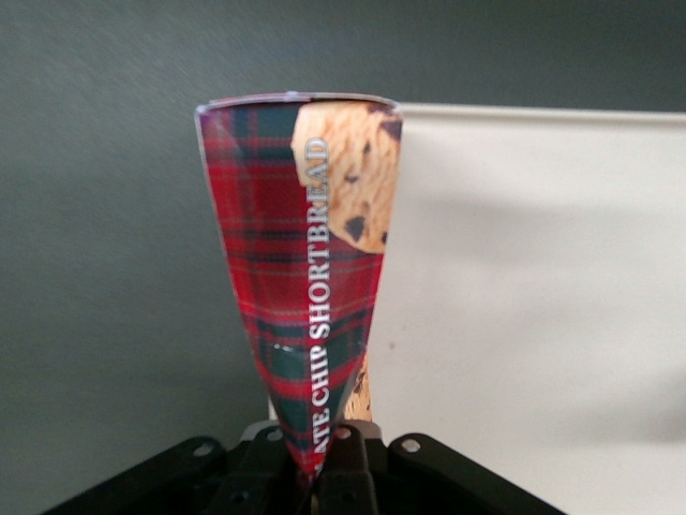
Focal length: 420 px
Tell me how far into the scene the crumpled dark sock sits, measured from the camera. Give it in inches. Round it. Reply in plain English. I'd need a view that shows the crumpled dark sock, and this one doesn't.
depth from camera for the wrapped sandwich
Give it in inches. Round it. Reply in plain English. The camera can't see the wrapped sandwich from here.
Find the red cookie box. Give the pixel, then the depth in inches. column 306, row 279, 4 inches
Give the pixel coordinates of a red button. I can't tell, because I don't see any red button.
